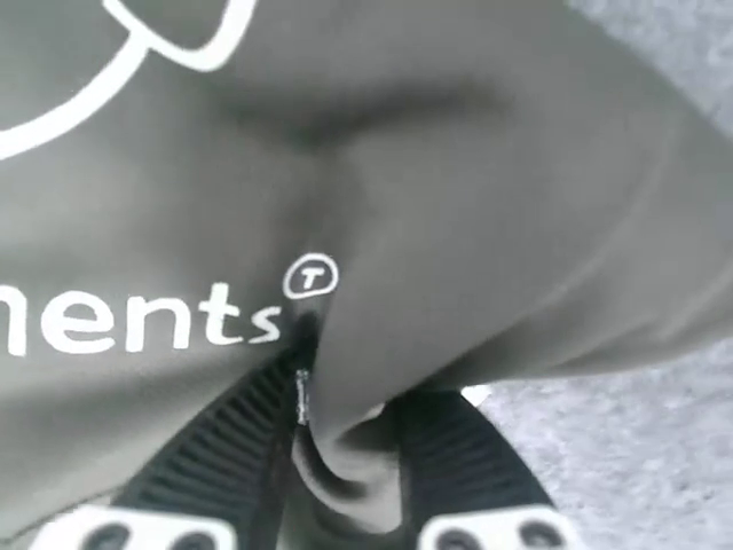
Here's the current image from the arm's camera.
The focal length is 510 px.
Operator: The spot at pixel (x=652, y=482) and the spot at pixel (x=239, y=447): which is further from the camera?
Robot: The spot at pixel (x=652, y=482), I'd say.
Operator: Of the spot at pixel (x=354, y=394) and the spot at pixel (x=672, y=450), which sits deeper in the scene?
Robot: Looks like the spot at pixel (x=672, y=450).
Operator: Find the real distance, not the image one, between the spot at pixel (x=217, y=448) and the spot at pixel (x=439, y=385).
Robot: approx 2.1 in
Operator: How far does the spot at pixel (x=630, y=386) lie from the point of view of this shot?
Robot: Looks like 5.0 in.
